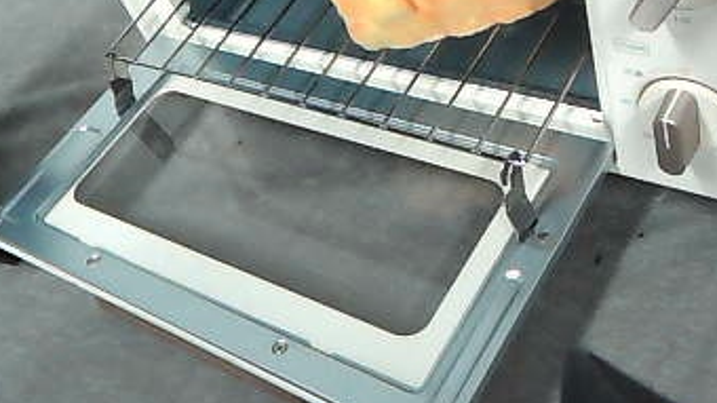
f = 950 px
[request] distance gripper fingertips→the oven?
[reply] Approximately 14.9 inches
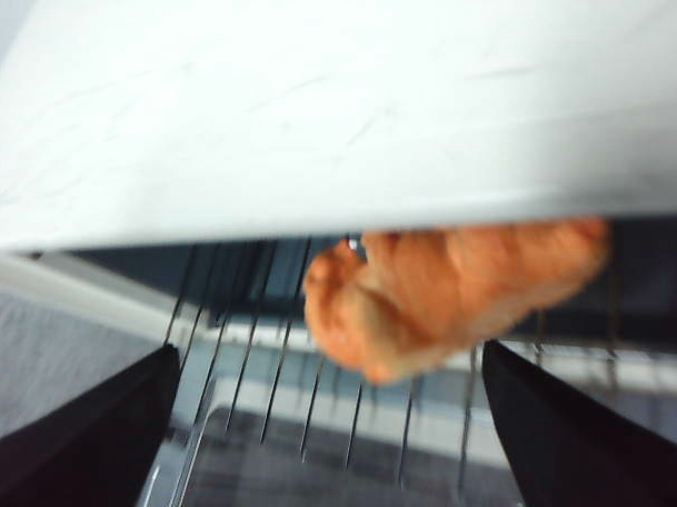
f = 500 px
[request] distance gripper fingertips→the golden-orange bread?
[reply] Approximately 2.1 inches
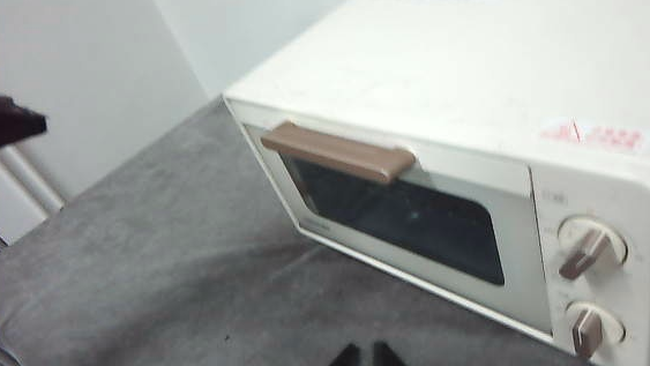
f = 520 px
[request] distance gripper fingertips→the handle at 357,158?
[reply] Approximately 9.2 inches
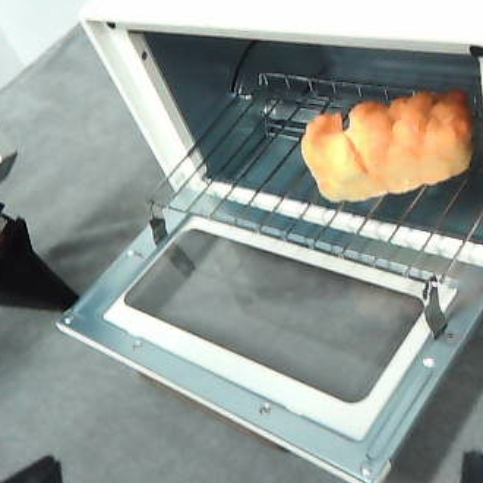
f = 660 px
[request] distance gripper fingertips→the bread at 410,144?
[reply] Approximately 12.6 inches
